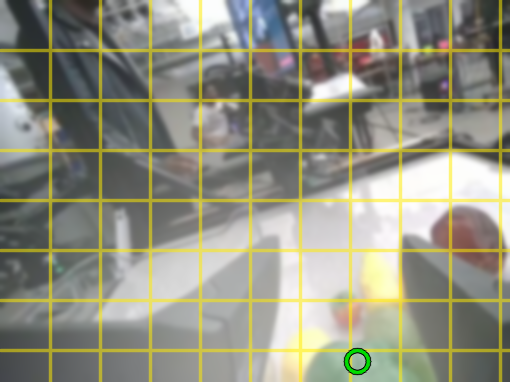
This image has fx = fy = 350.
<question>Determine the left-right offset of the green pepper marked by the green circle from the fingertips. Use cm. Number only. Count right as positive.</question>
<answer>1.9</answer>
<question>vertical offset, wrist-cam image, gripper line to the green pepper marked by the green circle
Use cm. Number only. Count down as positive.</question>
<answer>11.0</answer>
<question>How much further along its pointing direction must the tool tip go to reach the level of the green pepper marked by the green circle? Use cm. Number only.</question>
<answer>6.3</answer>
